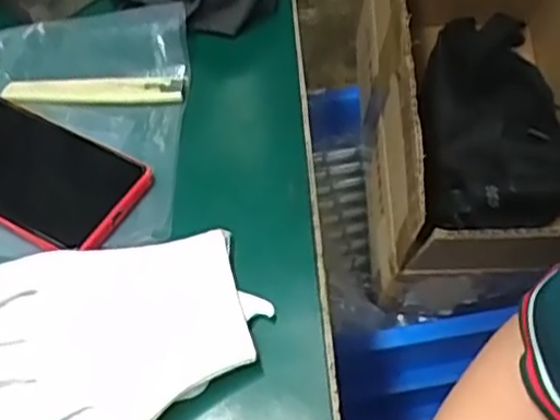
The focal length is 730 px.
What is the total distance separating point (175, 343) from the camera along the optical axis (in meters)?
0.36

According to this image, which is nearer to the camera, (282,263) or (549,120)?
(282,263)

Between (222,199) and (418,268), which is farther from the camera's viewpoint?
(418,268)

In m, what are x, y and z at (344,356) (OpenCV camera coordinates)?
(0.057, 0.128, 0.638)

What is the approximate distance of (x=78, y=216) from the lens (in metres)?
0.42

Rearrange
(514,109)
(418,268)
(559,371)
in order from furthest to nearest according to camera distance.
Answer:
(514,109), (418,268), (559,371)

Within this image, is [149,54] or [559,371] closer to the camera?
[559,371]

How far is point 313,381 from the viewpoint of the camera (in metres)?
0.36

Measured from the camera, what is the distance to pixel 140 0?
0.52 meters

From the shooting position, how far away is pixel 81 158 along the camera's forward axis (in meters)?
0.45

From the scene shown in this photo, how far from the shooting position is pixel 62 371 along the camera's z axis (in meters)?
0.36

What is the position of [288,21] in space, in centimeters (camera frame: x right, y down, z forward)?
(0.6, -13.6, 53.2)

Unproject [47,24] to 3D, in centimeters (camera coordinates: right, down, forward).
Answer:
(-16.0, -12.7, 50.3)

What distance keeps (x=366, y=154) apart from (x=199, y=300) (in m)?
0.41

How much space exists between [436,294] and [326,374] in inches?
11.20

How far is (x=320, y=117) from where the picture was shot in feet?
2.63

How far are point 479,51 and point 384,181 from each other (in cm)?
21.7

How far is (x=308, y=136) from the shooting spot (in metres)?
0.47

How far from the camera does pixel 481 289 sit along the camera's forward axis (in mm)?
624

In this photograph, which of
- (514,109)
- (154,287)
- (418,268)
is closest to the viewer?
(154,287)

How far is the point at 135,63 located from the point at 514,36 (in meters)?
0.44

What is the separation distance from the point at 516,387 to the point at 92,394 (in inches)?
7.78

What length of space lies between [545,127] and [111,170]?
1.405 ft
